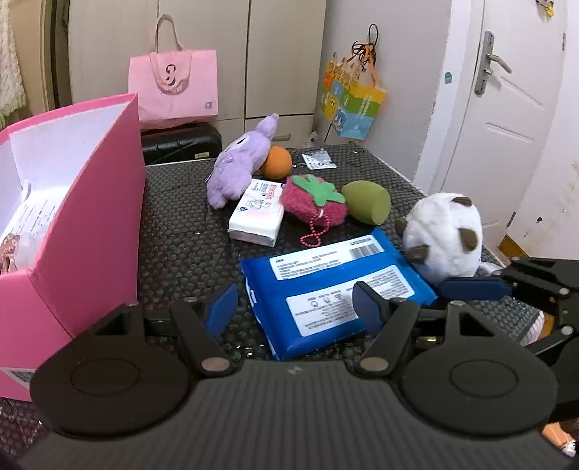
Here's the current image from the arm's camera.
Looking through the camera, point (417,19) is about 56.3 centimeters away.
The vector from point (427,276) to point (83,127) has a length of 39.9 centimeters.
A string stretched from point (417,19) to point (189,347) would measure 89.9 centimeters.
Relative to the camera, point (83,127) is deeper than point (214,318) by 13.7 centimeters.
Point (420,214) and point (214,318) are 17.8 centimeters apart.
The z-distance from the camera to point (423,132) is 67.9 centimeters.
Looking at point (189,347) and point (420,214), the one further back is point (420,214).
Seen from the camera, point (427,276) lies at a depth of 19.2 centimeters.
